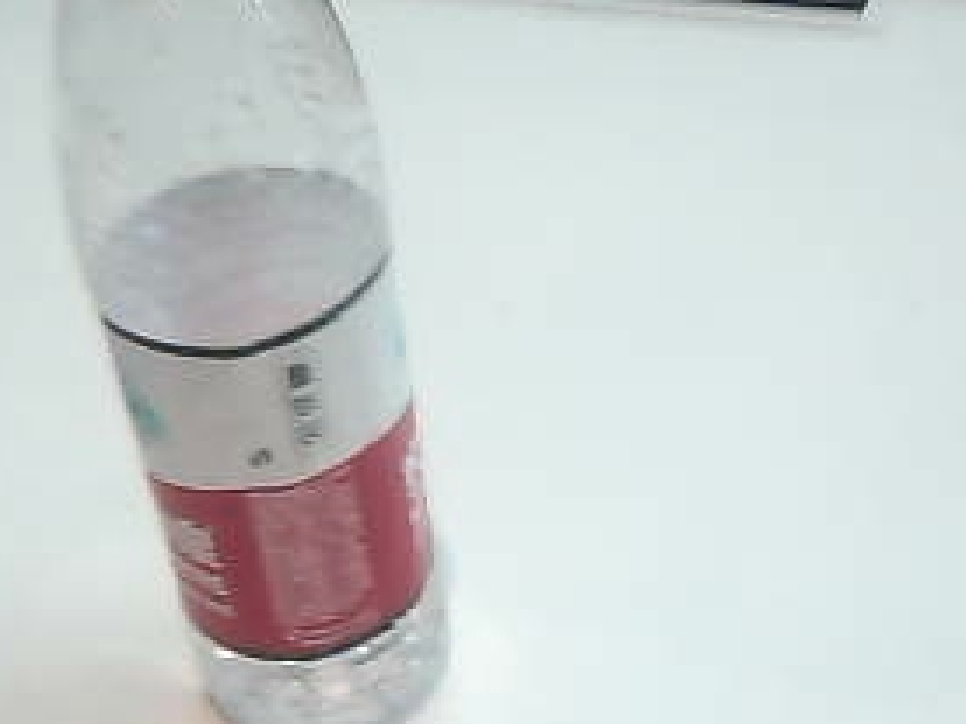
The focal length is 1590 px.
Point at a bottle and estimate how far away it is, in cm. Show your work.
Location: (215, 134)
Opposite edges: (84, 269), (382, 209)
Span in the image = √((382 - 84)² + (269 - 209)²) = 304 px
Actual span ≈ 5.8 cm
Depth = focal length × actual span / span in the image = 1590 × 5.8 / 304 = 30.3 cm
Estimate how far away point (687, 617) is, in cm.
39.8
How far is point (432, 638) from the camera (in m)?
0.382
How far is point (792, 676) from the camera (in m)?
0.379
